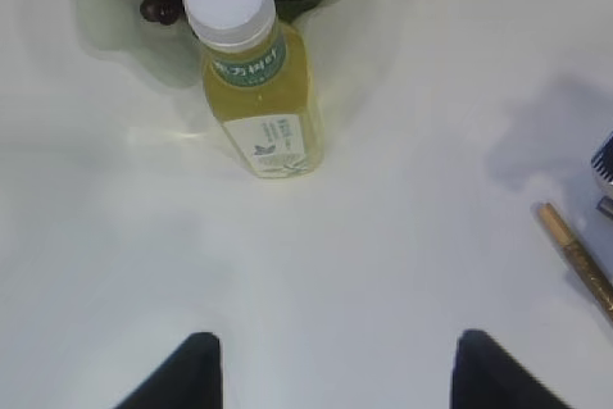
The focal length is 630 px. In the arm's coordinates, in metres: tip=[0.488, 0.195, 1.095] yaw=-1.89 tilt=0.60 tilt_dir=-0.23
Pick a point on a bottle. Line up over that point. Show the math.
Bottle: at (257, 78)
Where the gripper would land: (358, 363)
Error right in the picture ≈ -0.050 m
Error up in the picture ≈ 0.145 m
Picture right, in the arm's axes = (cos(yaw), sin(yaw)) = (cos(-1.89), sin(-1.89)) = (-0.314, -0.949)
Picture up, in the arm's axes = (-sin(yaw), cos(yaw)) = (0.949, -0.314)
Move = error right × picture right + error up × picture up = -0.050 × (-0.314, -0.949) + 0.145 × (0.949, -0.314) = (0.153, 0.002) m
Target = tip + move = (0.488, 0.195) + (0.153, 0.002) = (0.641, 0.197) m
Length of the move = √(0.153² + 0.002²) = 0.153 m
Already lined up (within 0.02 m)? 0.153 ≥ 0.02, so no
